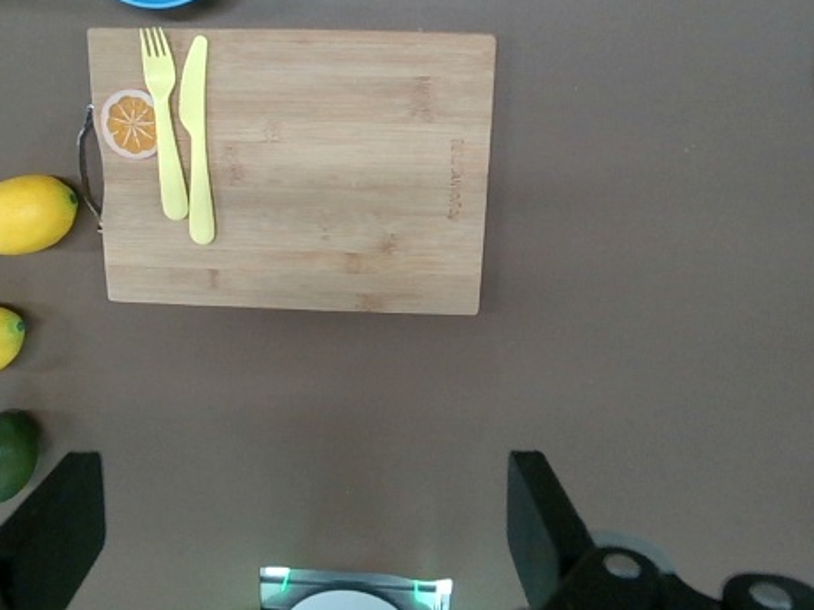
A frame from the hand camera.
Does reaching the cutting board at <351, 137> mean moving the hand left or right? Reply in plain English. With the gripper as reference, the cutting board at <351, 137> sits to the right.
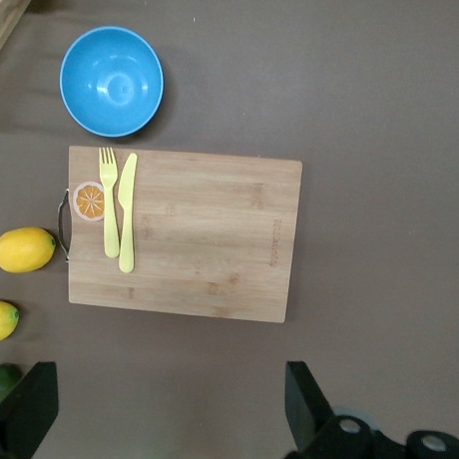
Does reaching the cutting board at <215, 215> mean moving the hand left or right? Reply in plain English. With the gripper as reference, the cutting board at <215, 215> sits to the right.
